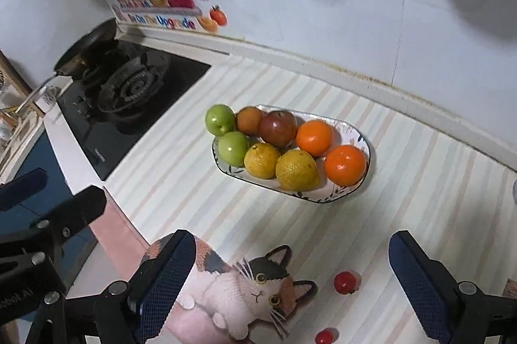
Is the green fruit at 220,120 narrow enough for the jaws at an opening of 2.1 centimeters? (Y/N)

N

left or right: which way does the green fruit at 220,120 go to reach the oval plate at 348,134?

right

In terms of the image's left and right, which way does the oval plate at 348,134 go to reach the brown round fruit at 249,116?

left

